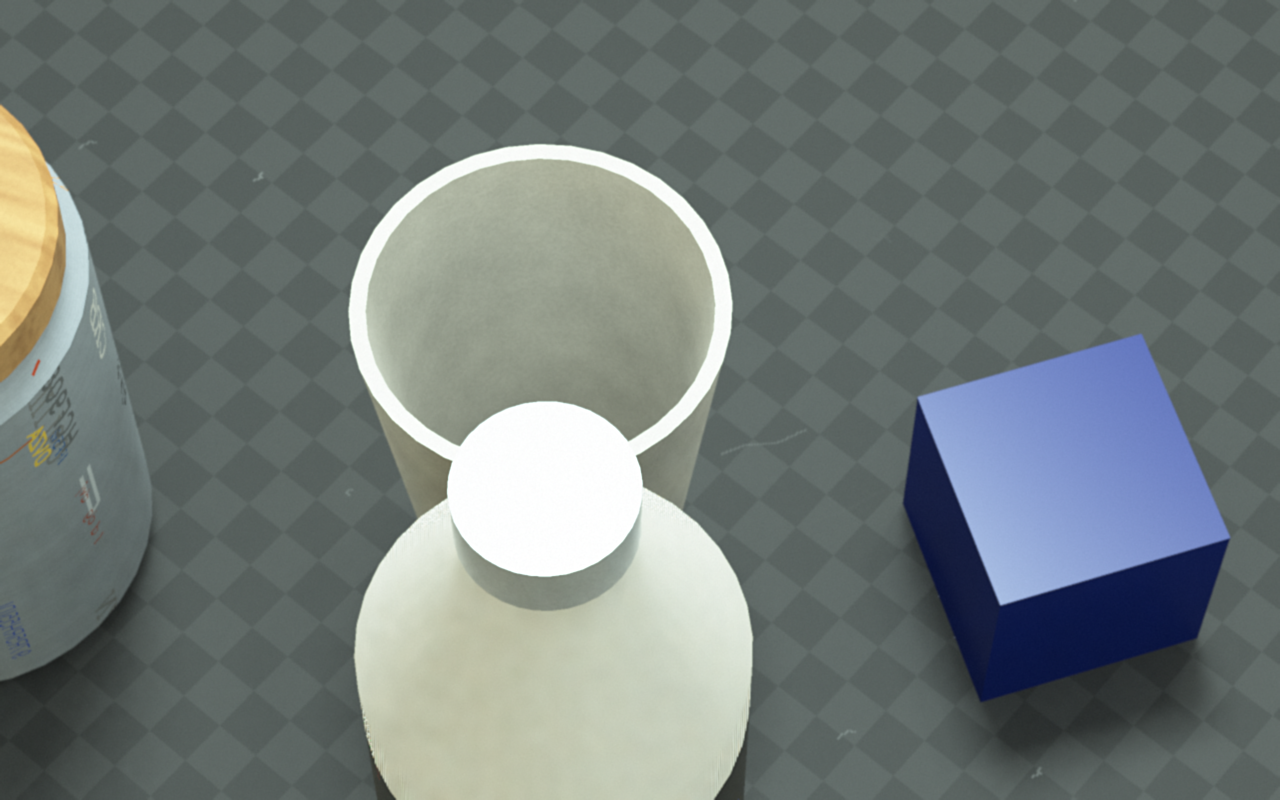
Operator: When you look at this picture and think about how far things are from the camera, which would you say is nearer, the cube at (1062, 517) or the bottle at (554, 631)?
Robot: The bottle
Operator: Please give distance of pixel (567, 245) from pixel (806, 627).
Robot: 10.2 centimeters
Operator: Determine whether the cup at (541, 310) is positioned at a distance of less than 40 centimeters from the camera.
Robot: No
Operator: How far does pixel (1051, 409) lie from the point of view of this shot?
Robot: 73.6 centimeters
Operator: What depth would a depth sensor at the camera report for pixel (806, 627)?
Robot: 76.7 centimeters
Operator: Okay, how far behind pixel (568, 706) does pixel (117, 576) sit?
Robot: 17.3 centimeters
Operator: How distant is the cup at (541, 310) from the bottle at (554, 631)?
Robot: 17.8 centimeters
Operator: How long would a straight line from pixel (330, 67) to the cube at (1062, 517) be?
Robot: 21.4 centimeters
